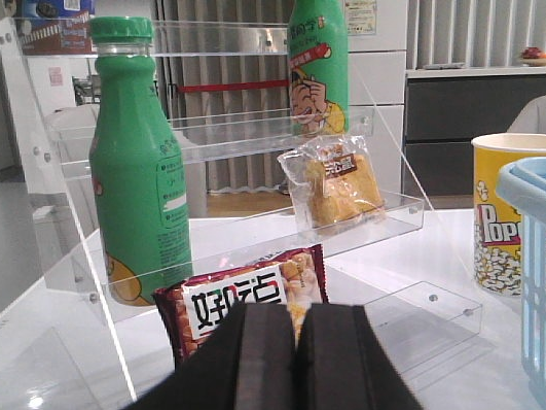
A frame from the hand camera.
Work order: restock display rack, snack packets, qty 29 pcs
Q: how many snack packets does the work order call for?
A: The work order calls for 29 pcs.
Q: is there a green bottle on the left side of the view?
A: yes, there is
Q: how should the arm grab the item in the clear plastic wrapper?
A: gently, so it isn't crushed
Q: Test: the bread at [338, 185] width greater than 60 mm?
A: yes
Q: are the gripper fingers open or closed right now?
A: The gripper looks closed, or very nearly so.
